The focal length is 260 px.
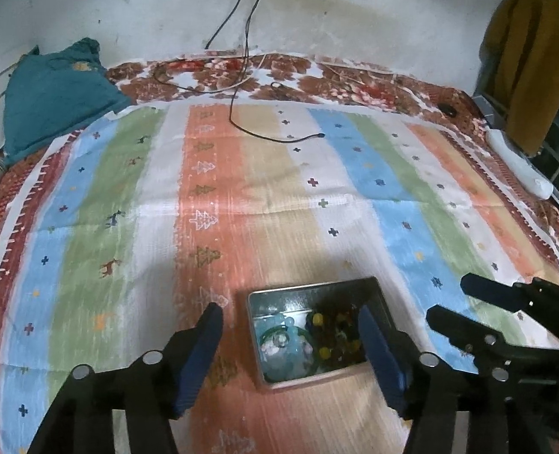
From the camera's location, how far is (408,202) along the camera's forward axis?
1.507 ft

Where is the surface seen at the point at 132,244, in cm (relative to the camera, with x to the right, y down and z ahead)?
(-20.4, 2.2, 32.4)

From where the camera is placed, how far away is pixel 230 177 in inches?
17.53

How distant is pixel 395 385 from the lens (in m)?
0.066

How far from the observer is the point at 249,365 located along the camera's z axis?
9.65 inches

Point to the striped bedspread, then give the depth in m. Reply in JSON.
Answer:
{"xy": [243, 200], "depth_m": 0.410}

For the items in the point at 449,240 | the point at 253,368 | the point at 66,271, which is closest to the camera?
the point at 253,368

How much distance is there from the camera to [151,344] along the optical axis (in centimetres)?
23.9

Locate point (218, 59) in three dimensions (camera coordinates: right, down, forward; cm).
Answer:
(-22.8, -61.3, 80.5)

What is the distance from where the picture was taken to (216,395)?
0.707ft

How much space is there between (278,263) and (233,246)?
65 mm

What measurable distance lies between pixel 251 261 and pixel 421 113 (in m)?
0.911

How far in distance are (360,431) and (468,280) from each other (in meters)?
0.186

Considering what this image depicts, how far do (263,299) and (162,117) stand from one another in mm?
535

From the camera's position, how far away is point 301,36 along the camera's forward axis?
81.9cm

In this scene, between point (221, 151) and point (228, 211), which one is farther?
point (221, 151)

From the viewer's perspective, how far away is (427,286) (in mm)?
338

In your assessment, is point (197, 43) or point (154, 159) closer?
point (154, 159)
